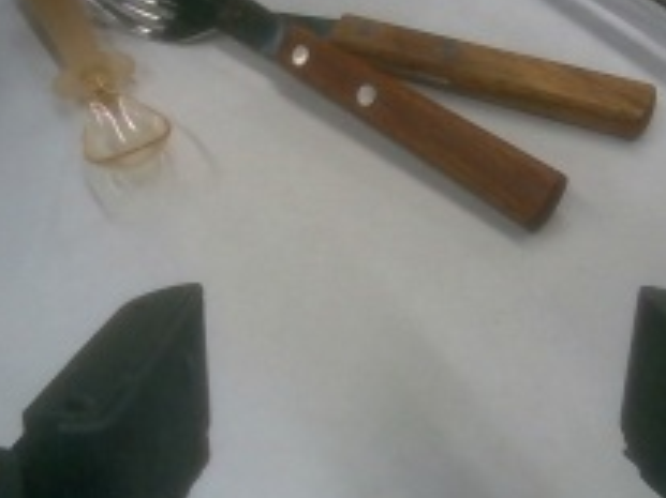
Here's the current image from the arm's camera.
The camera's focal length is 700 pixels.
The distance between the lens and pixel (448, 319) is 17.4 centimetres.
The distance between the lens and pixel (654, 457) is 9.0 centimetres.
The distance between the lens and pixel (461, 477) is 15.3 centimetres.
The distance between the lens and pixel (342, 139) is 21.2 centimetres.
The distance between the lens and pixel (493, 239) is 18.6 centimetres.
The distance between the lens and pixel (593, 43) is 22.0 centimetres.
